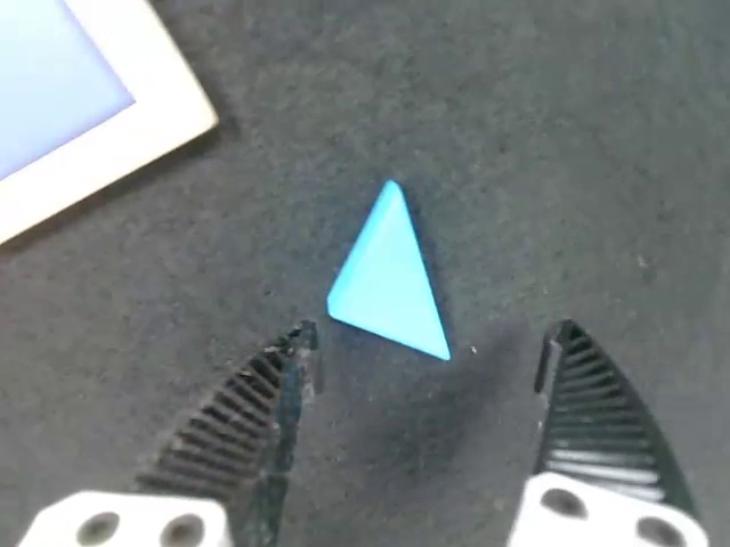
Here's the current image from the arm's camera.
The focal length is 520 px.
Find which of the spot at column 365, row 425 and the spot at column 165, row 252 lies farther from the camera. the spot at column 365, row 425
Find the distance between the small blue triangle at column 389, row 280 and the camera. 0.126 m
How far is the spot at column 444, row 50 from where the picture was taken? 0.112 m
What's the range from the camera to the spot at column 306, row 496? 0.166 m
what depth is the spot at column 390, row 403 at 0.153 m
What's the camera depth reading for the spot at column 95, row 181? 0.110 m
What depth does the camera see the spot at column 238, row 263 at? 0.129 m
